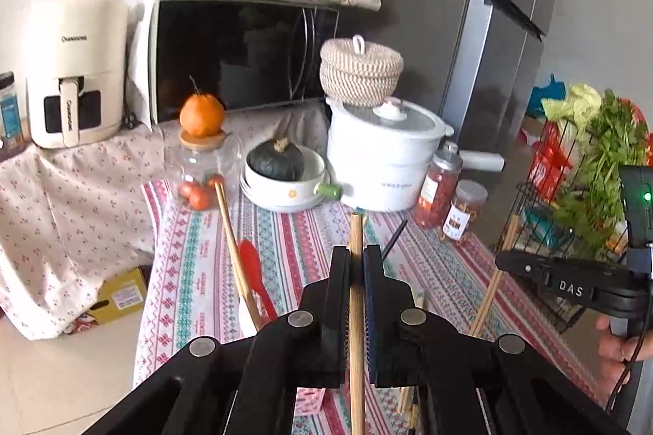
**Compared with the white pot at (379, 150), is the dark squash the object that calls for a wider grip from the robot hand?**
no

**Would placing the white pot at (379, 150) require less free space than placing the dark squash?**
no

